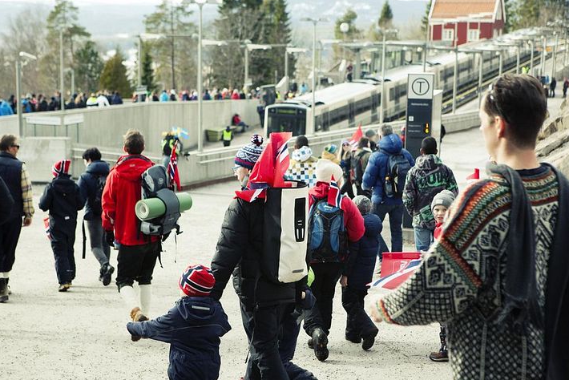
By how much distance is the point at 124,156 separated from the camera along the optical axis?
28.3ft

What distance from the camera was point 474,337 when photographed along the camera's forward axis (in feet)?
10.4

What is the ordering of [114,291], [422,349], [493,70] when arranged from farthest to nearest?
[493,70], [114,291], [422,349]

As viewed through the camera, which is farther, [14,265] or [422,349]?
[14,265]

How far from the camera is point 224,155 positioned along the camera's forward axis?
24.8m

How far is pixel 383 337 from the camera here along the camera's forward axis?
8905 millimetres

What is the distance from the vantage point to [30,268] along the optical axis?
11985 mm

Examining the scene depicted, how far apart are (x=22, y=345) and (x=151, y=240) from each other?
1519mm

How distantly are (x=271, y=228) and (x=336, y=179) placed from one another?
2214 mm

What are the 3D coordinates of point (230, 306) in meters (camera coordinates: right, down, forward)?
(-0.60, 1.29, 9.99)

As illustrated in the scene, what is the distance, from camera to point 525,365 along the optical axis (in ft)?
10.3

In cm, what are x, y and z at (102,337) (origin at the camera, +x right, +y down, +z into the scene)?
(-176, 142, 873)

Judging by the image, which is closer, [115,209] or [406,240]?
[115,209]

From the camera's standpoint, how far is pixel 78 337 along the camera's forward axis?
8.72 metres

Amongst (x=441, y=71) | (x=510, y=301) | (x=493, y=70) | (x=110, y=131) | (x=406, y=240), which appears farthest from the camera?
(x=493, y=70)

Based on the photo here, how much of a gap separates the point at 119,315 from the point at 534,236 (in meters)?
7.06

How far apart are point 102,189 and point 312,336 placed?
377cm

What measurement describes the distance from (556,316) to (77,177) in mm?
20070

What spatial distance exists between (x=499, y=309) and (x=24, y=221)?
766 cm

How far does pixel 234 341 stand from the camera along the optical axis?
28.1ft

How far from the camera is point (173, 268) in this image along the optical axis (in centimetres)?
1221

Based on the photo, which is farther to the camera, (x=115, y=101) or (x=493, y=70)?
(x=493, y=70)

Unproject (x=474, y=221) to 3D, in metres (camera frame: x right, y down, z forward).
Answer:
(0.64, 0.11, 3.08)
